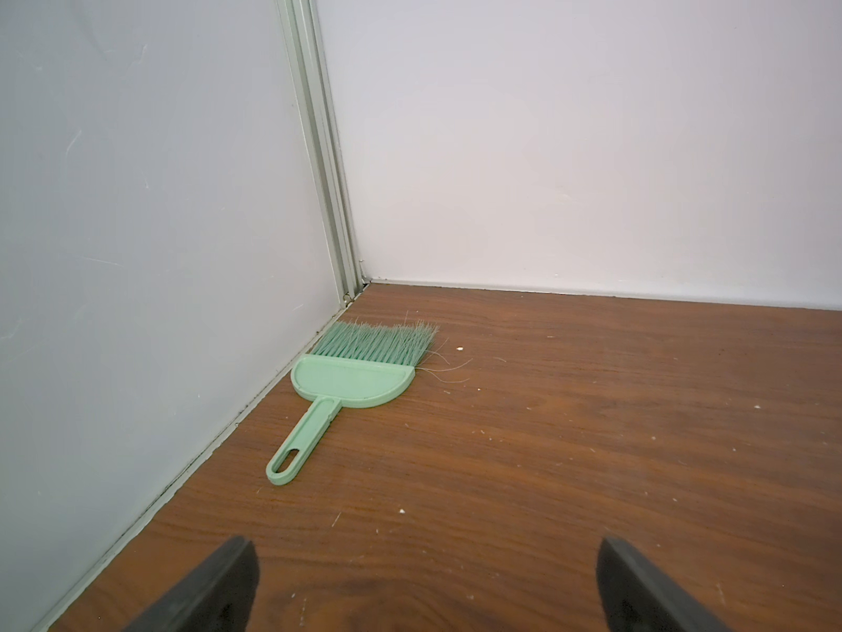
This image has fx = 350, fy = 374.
forward reach from the jaw tips to the green hand brush at pixel (352, 377) - 22.4 cm
the green hand brush at pixel (352, 377) horizontal side vs hand - left
